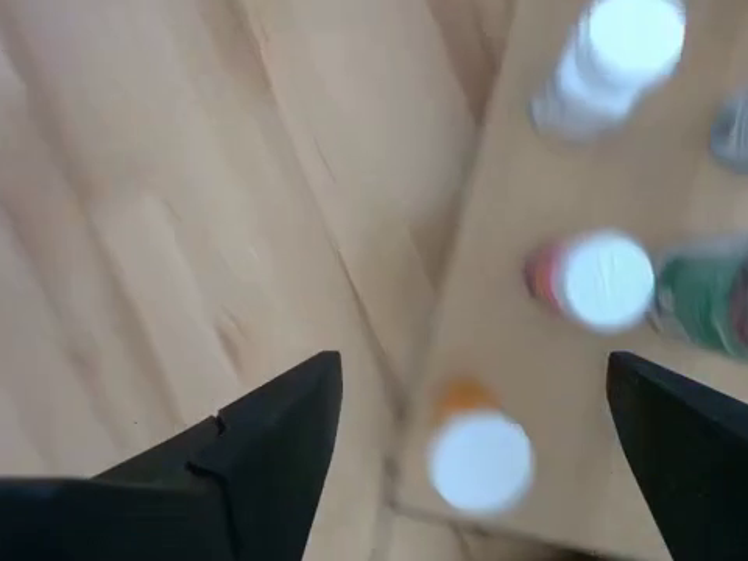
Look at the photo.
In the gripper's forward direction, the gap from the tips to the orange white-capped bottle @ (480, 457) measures 2.9 inches.
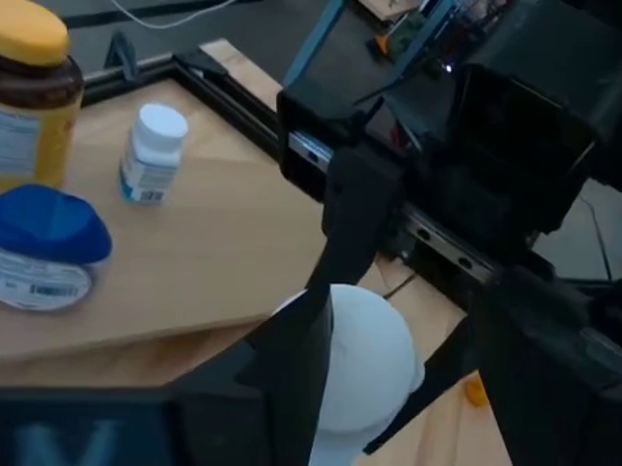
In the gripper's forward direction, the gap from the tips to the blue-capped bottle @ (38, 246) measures 4.8 inches.
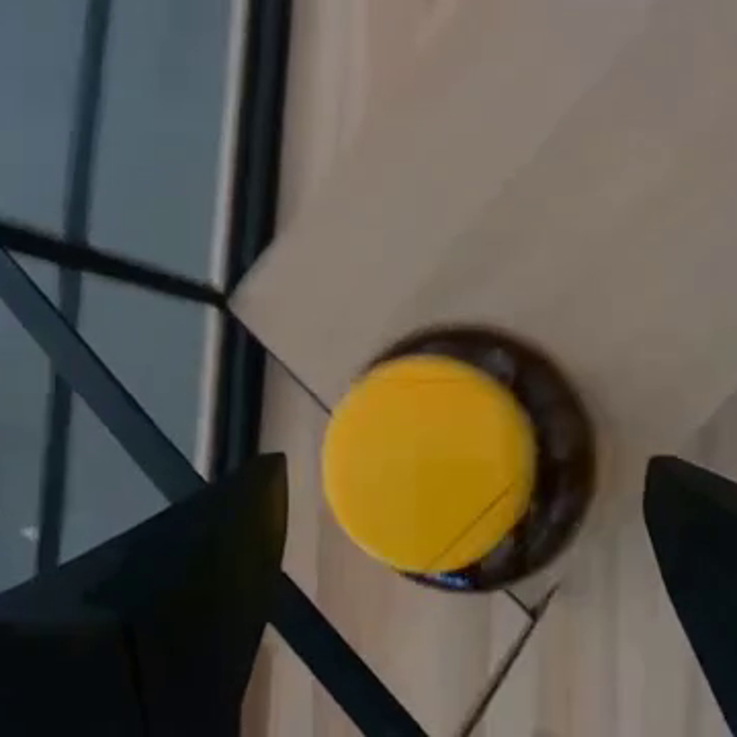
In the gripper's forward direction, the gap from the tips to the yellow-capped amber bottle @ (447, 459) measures 1.0 inches.
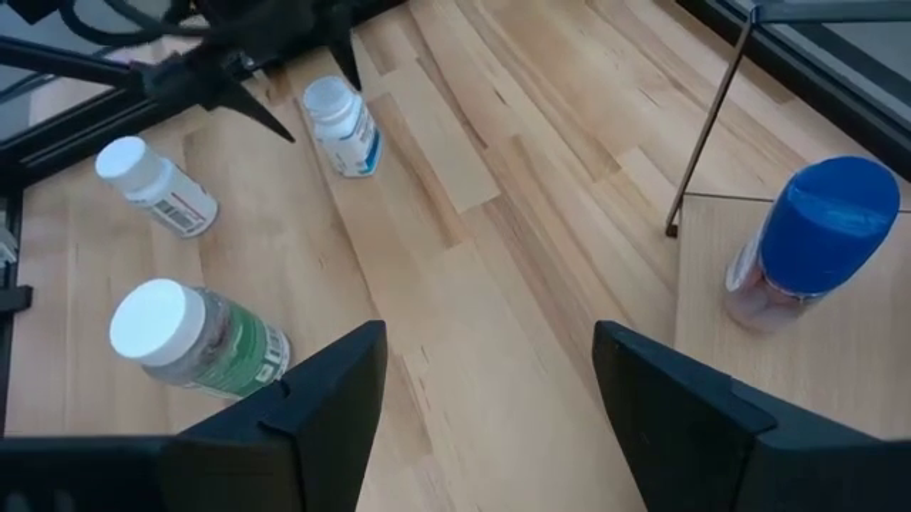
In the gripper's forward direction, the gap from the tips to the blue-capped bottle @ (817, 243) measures 3.4 inches.
